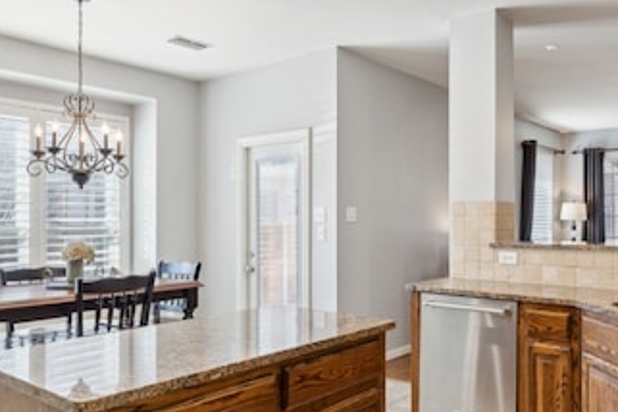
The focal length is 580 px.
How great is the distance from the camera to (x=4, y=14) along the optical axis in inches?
163

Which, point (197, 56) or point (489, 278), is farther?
point (197, 56)

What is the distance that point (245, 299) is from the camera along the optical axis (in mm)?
5433

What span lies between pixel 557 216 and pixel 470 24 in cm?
567

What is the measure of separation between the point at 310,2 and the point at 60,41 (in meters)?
2.15

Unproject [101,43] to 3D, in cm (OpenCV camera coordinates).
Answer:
(-163, -128, 478)

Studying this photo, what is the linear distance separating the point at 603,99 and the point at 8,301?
6270mm

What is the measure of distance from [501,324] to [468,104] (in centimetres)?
157

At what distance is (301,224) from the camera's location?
5.03m

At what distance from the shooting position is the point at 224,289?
561cm

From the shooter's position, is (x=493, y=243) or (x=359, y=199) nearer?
(x=493, y=243)

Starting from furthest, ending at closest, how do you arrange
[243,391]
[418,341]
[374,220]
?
[374,220] → [418,341] → [243,391]

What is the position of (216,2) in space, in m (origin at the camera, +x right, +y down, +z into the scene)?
(-0.59, -1.31, 3.88)

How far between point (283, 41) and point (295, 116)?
679 mm

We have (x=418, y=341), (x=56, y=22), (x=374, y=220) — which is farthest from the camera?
(x=374, y=220)

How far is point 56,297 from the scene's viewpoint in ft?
10.9

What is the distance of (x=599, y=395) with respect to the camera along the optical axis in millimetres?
2629

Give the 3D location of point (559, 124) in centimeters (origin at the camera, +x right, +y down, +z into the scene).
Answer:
(365, -118, 830)

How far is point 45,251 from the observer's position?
16.9ft

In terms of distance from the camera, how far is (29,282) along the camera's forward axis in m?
4.08

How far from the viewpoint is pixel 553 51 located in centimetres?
474

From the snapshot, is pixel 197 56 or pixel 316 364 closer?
pixel 316 364

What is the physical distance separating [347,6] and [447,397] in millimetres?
2554
